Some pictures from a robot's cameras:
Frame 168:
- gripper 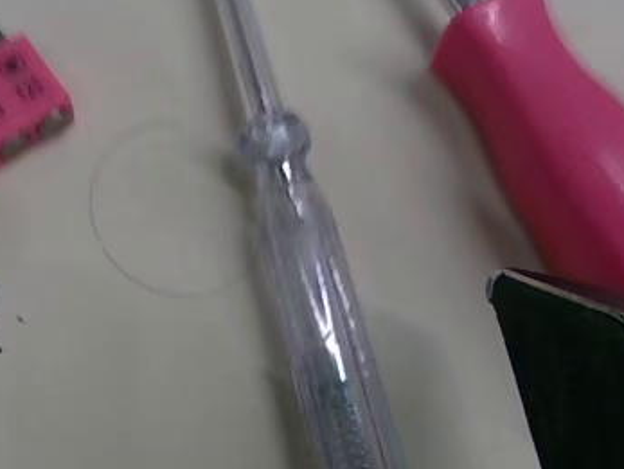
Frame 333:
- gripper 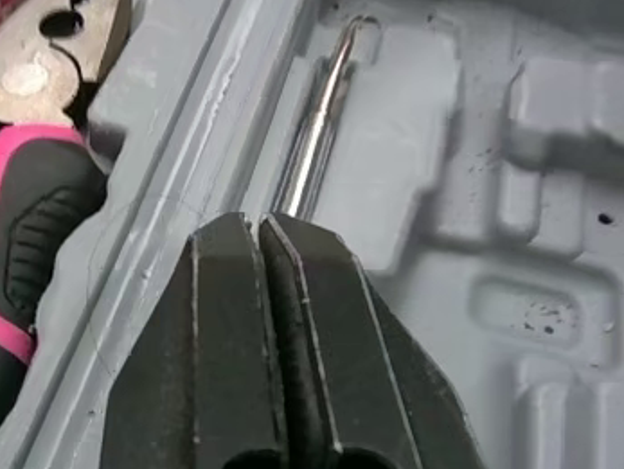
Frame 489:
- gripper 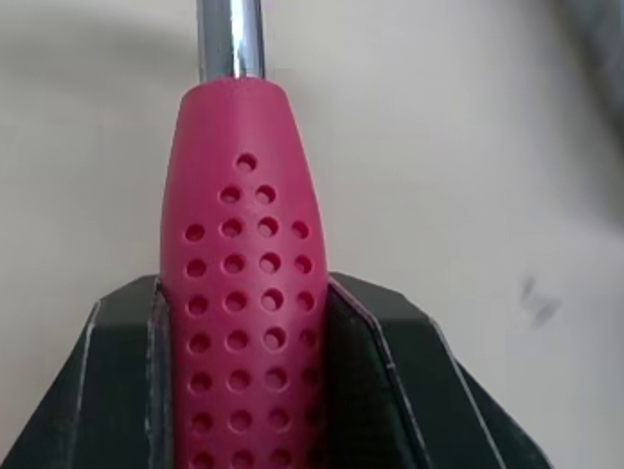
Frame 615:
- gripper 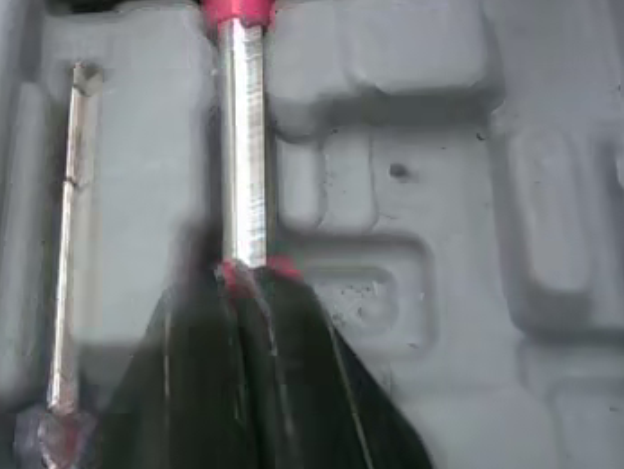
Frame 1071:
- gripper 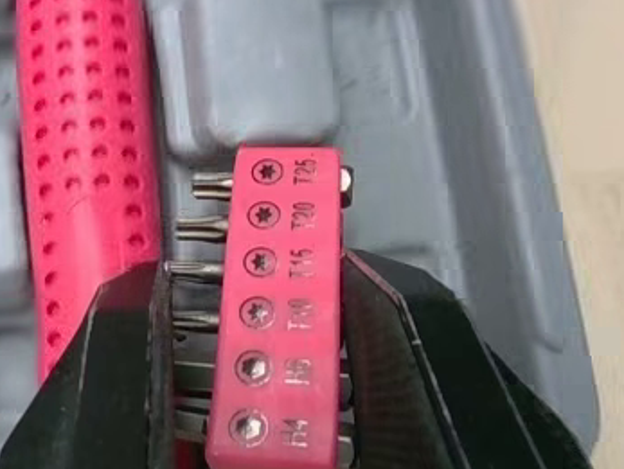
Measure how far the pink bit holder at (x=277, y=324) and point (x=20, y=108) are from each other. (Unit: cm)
5.6 centimeters
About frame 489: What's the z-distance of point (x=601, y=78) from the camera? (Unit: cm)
16.2 centimeters
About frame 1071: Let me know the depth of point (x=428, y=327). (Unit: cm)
7.4 centimeters
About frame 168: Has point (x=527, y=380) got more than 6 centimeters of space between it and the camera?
yes
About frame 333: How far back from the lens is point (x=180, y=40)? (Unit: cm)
14.1 centimeters
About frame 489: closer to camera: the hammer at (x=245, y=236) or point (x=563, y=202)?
the hammer at (x=245, y=236)
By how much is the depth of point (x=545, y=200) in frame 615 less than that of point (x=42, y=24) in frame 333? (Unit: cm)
3.1 centimeters
